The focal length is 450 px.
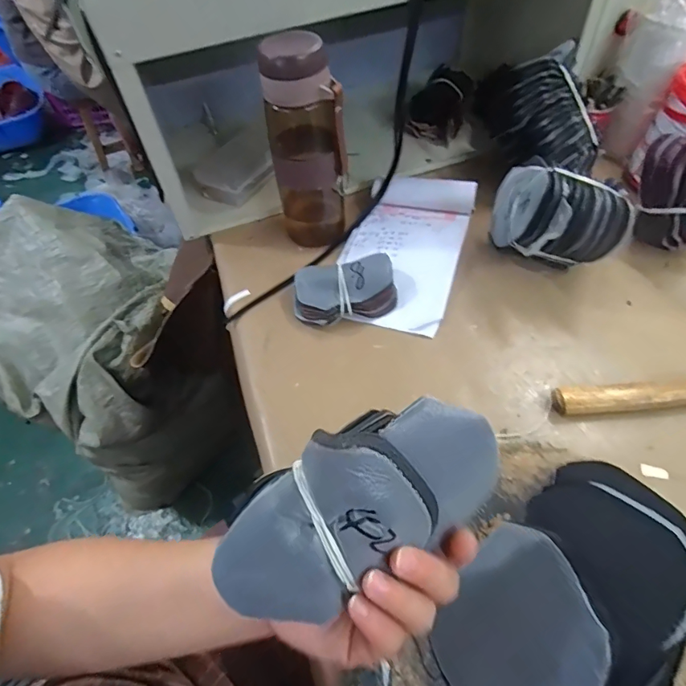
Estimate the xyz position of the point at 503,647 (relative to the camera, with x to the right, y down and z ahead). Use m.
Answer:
(0.100, 0.190, 0.281)

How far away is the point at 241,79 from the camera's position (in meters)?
0.705

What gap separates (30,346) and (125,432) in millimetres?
290

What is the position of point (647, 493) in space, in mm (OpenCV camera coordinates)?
(230, 113, 338)

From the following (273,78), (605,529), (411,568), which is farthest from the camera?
(273,78)

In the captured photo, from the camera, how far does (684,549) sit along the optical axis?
11.59 inches

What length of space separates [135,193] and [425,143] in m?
1.415

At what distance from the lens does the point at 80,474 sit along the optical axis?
1.143 m

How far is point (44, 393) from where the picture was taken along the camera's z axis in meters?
0.781

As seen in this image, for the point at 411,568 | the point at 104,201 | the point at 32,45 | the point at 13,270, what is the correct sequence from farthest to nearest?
1. the point at 104,201
2. the point at 32,45
3. the point at 13,270
4. the point at 411,568

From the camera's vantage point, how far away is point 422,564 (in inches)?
8.82

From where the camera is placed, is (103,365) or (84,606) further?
(103,365)

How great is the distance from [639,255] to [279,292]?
41.4 cm

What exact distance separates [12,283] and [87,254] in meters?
0.147

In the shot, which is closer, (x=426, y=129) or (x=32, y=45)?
(x=426, y=129)

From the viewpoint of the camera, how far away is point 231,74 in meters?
0.697

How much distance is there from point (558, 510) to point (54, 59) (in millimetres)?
1684

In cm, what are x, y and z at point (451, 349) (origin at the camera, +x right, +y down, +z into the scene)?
(11.4, 0.7, 47.0)

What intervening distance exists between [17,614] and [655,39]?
80.7 centimetres

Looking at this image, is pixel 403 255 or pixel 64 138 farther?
pixel 64 138

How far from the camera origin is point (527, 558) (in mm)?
287

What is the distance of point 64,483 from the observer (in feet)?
3.733

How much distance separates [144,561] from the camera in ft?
0.944
